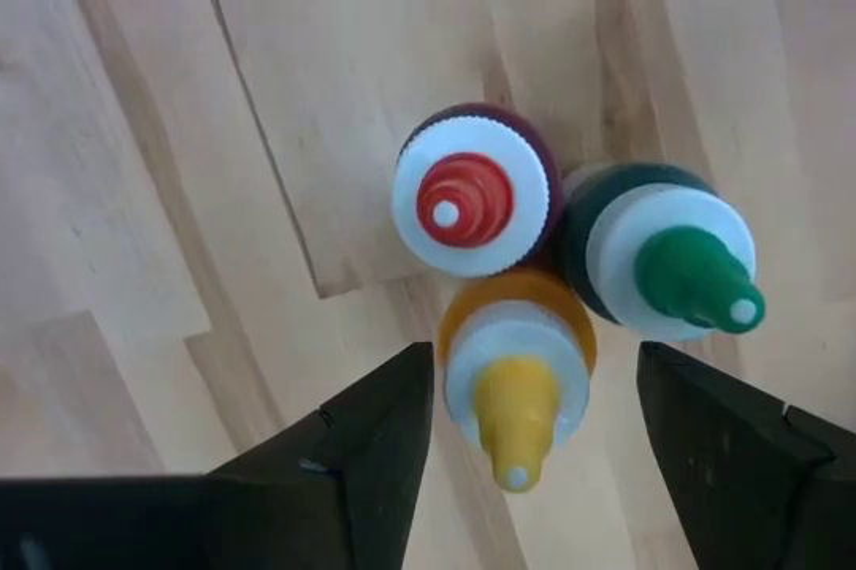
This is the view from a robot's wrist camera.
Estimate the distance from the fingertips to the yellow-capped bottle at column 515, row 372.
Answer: 0.9 in.
